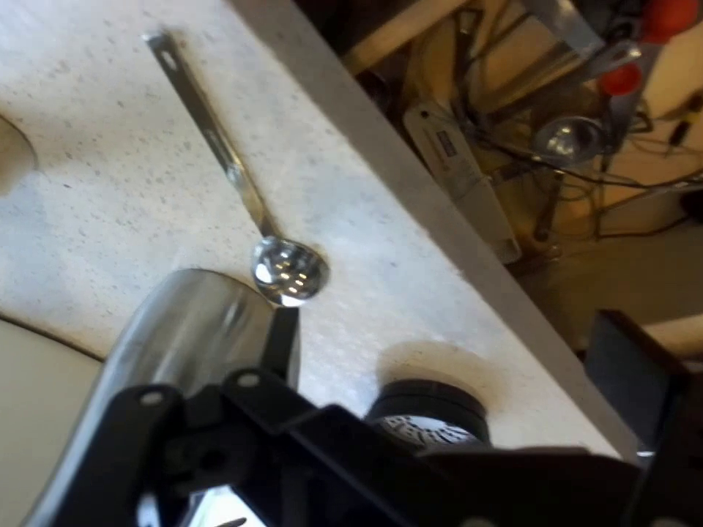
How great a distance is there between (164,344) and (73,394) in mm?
175

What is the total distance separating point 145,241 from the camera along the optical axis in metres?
0.292

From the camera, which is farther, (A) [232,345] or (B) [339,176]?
(A) [232,345]

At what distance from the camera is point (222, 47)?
7.56 inches

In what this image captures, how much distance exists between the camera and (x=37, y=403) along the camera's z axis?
0.388 meters

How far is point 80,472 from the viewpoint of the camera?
0.087m

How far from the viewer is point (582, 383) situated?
32.2cm

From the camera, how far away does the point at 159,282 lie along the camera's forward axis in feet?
1.048

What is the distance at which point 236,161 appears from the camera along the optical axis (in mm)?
231

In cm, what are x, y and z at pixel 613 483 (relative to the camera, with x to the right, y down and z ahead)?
(4.3, 3.6, 8.9)

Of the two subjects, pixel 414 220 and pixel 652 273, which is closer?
pixel 414 220

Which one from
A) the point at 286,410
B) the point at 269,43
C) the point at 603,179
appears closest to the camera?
the point at 286,410

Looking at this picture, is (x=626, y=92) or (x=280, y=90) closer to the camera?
(x=280, y=90)

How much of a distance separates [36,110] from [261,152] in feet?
0.346

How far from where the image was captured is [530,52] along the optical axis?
31.2cm

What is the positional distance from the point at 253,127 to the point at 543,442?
0.891 feet

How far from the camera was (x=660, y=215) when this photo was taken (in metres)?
0.369

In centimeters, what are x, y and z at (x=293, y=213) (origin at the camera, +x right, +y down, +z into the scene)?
(-2.7, -2.3, 24.8)

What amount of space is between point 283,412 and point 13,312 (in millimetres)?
382

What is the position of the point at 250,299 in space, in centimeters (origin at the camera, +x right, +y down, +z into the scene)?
(-5.7, 2.0, 30.0)

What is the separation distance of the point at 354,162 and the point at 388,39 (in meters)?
0.069

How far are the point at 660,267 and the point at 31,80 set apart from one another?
0.377m

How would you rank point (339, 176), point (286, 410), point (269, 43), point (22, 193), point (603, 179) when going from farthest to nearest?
1. point (603, 179)
2. point (22, 193)
3. point (339, 176)
4. point (269, 43)
5. point (286, 410)
